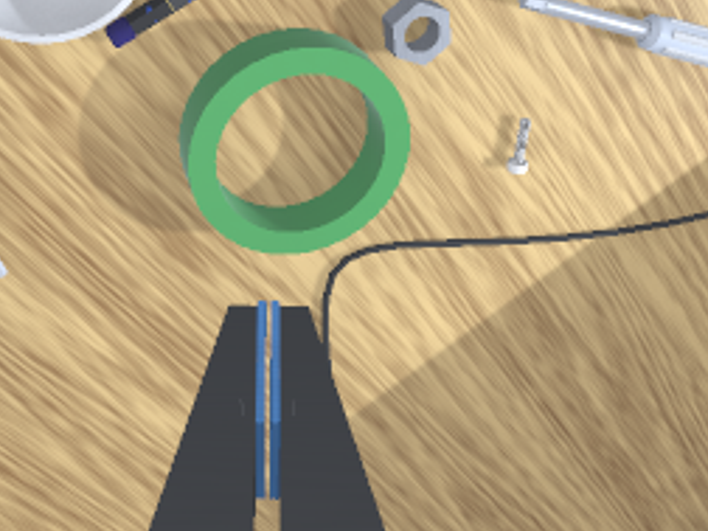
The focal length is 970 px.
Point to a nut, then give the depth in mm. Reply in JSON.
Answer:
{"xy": [428, 40], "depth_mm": 426}

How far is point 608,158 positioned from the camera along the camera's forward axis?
503 mm

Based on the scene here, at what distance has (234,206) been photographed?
428 millimetres

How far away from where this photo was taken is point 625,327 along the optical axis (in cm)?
57.3

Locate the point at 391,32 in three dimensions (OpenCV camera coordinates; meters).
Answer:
(0.016, -0.100, 0.413)

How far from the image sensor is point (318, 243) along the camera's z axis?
44.5 centimetres

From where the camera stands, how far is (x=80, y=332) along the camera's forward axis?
45.9 centimetres

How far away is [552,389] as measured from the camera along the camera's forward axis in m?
0.582

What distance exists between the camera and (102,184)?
421 mm

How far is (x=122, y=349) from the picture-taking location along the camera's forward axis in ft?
1.548
